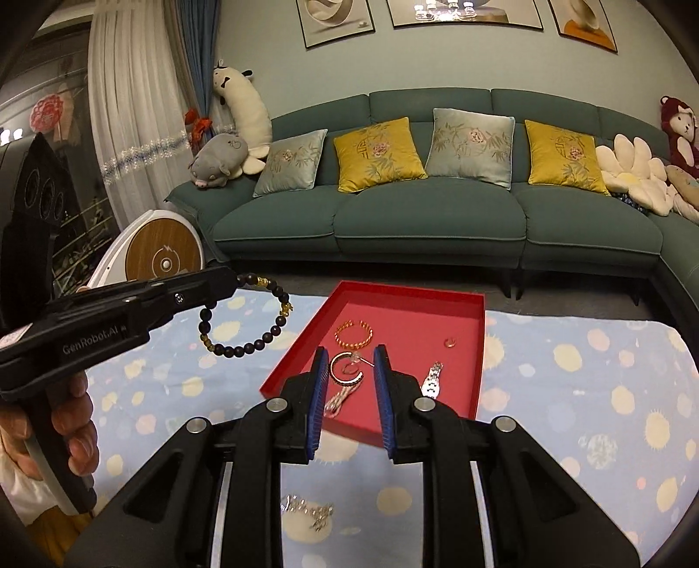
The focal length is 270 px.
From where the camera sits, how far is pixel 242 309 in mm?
527

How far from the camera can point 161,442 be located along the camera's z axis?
0.879ft

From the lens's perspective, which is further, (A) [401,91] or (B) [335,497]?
(A) [401,91]

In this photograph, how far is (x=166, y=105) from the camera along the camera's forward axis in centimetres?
114.4

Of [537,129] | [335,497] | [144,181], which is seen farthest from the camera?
[144,181]

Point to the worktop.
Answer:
(589,393)

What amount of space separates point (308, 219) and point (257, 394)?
82.3 cm

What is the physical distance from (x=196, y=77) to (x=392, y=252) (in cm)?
181.2

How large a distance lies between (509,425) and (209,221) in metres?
1.491

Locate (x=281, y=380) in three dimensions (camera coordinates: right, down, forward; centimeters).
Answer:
(-8.9, 12.6, 32.4)

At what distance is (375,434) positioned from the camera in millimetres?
233

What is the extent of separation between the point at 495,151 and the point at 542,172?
24.2cm

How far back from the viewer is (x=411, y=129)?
1233mm

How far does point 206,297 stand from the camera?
12.6 cm

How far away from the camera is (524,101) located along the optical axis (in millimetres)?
957

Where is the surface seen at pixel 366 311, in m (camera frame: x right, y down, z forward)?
(0.028, 0.048, 0.456)

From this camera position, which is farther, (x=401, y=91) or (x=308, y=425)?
(x=401, y=91)

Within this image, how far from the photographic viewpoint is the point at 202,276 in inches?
5.07
